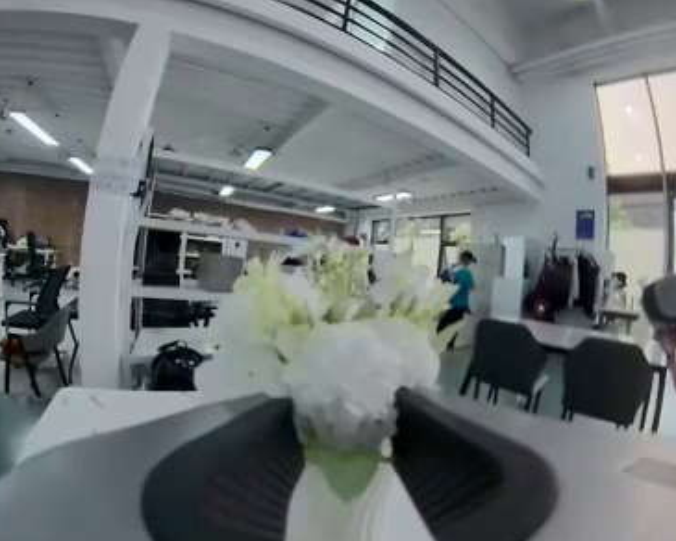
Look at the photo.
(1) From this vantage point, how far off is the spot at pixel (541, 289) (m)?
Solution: 3.584 metres
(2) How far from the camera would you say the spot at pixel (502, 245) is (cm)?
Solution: 438.5 centimetres
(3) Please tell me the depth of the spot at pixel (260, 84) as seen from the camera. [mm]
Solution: 2262 millimetres
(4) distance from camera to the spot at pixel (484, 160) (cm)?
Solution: 299.6 centimetres
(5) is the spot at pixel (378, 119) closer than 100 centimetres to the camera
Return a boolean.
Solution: false
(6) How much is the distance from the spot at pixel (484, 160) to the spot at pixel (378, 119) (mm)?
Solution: 1558 millimetres
